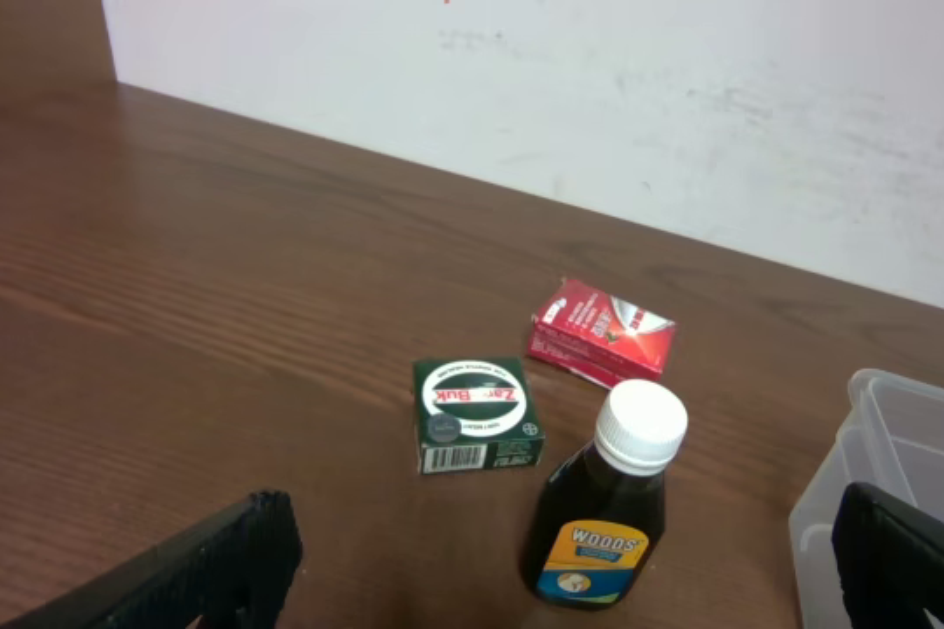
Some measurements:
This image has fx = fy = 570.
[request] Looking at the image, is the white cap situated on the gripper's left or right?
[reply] right
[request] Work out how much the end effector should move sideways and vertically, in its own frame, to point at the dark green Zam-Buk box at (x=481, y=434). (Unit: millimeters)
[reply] 36 mm left, 107 mm down
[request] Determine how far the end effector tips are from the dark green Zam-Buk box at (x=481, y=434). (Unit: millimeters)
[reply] 196 mm
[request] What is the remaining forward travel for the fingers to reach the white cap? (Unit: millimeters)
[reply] 89 mm
